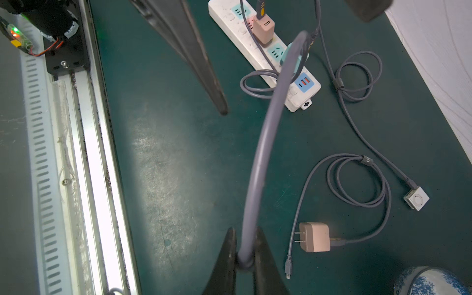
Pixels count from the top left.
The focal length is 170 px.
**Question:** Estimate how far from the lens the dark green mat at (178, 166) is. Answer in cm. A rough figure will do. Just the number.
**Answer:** 32

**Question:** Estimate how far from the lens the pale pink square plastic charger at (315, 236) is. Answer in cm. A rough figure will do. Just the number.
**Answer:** 28

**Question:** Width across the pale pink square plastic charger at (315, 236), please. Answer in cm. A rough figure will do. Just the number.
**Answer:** 5

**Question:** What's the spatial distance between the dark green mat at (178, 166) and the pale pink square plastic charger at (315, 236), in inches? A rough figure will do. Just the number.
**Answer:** 11

